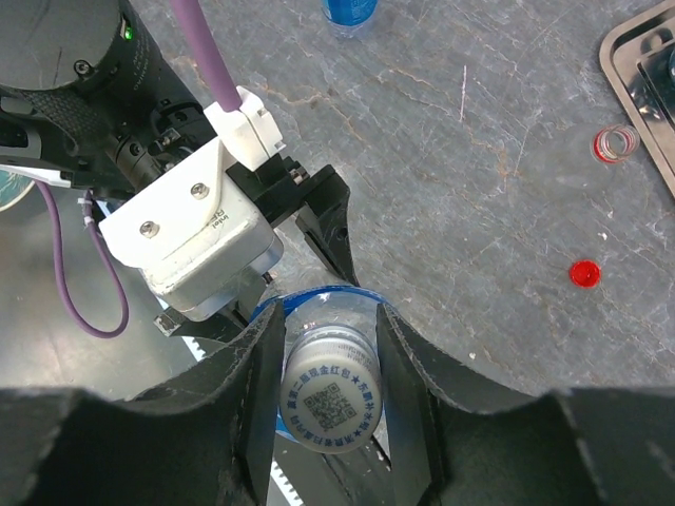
Operator: I'd like to know the distance between the white cap at pixel <328, 406> and the surface at <353, 487>. In inches, please.
Robot: My estimate is 17.6 inches.
Operator: Which object, the white cap at pixel <328, 406> or the surface at <91, 54>, has more distance to the camera?
Robot: The surface at <91, 54>, it's more distant.
Operator: Estimate the camera's range to the surface at <353, 487>. In inches, please.
Robot: Depth: 19.3 inches.
Operator: How far away from the viewer does the surface at <352, 129> sit (inches)?
Robot: Approximately 19.5 inches.
Operator: is the surface at <363, 167> further away than 34 inches from cam
(yes/no)
Robot: no
